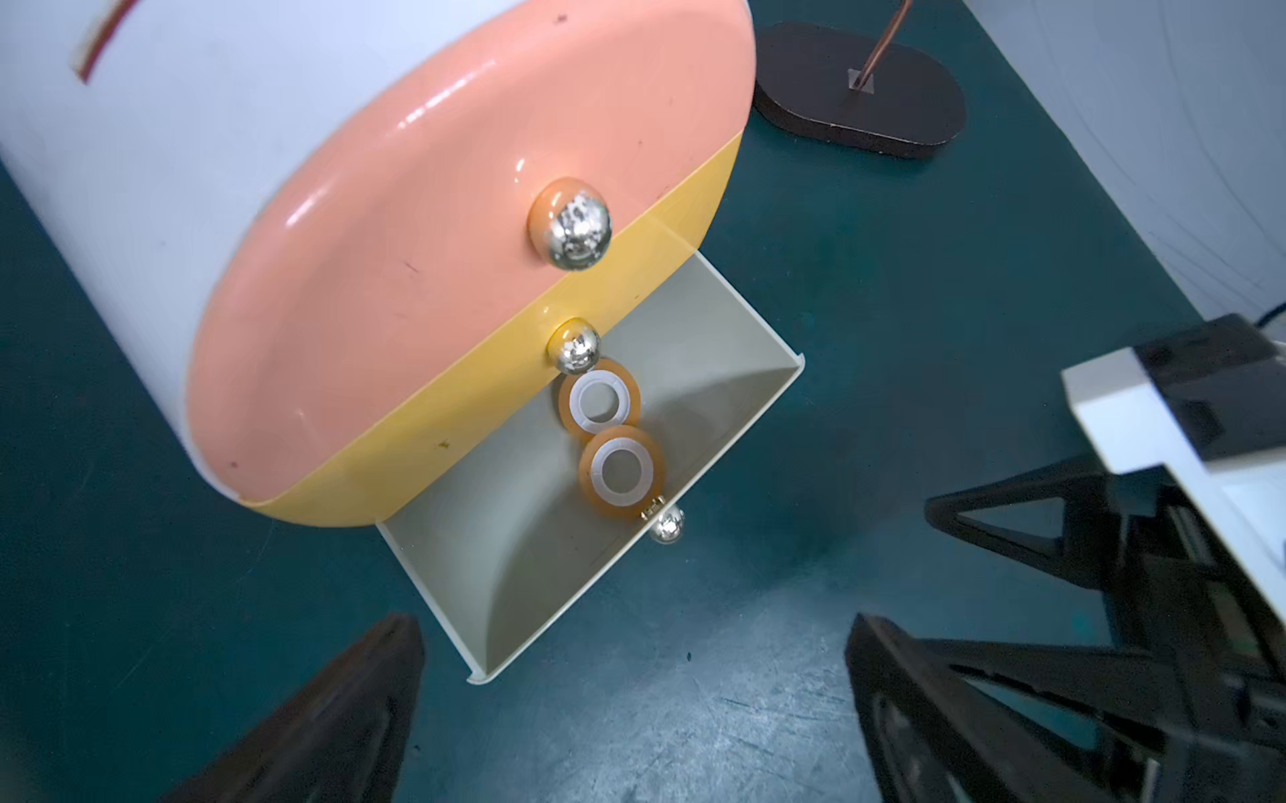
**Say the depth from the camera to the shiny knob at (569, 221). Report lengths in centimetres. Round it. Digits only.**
11

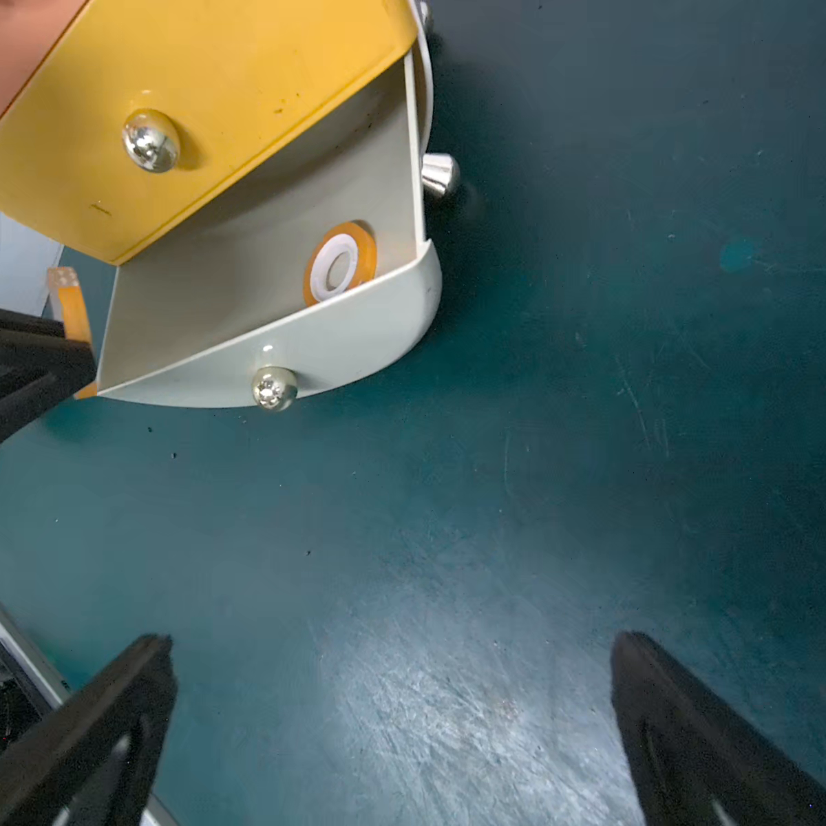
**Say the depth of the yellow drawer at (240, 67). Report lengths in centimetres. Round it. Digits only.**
19

